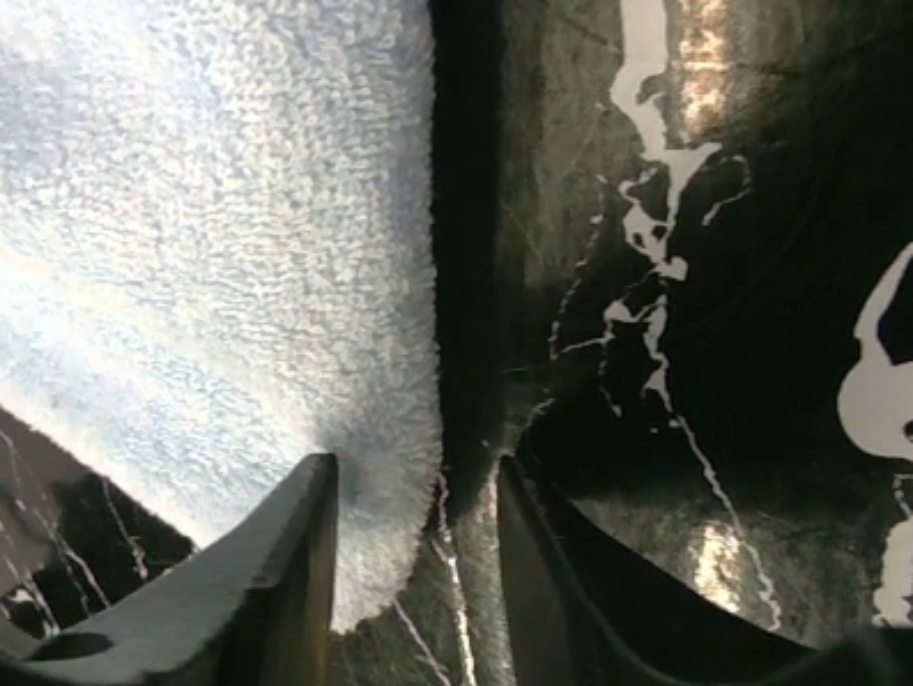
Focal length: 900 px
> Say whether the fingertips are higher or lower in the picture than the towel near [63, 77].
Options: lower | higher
lower
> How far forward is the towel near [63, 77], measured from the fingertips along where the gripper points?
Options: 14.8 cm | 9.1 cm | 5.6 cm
5.6 cm
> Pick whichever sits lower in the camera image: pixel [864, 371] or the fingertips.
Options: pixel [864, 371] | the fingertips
the fingertips
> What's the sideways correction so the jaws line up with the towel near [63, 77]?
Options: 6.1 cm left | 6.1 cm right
6.1 cm left
